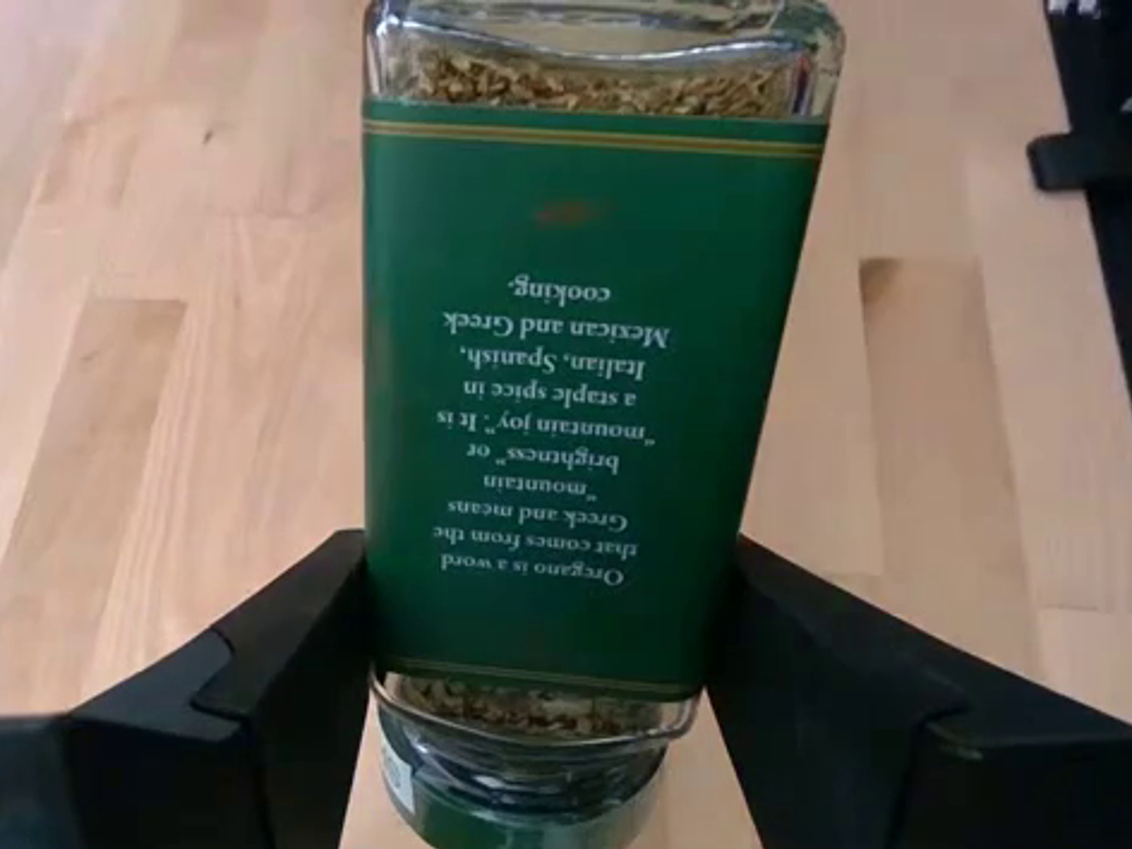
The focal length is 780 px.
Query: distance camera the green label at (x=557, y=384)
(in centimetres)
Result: 7.4 cm
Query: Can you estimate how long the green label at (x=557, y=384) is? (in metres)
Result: 0.058 m
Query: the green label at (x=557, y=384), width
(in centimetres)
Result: 3.9 cm
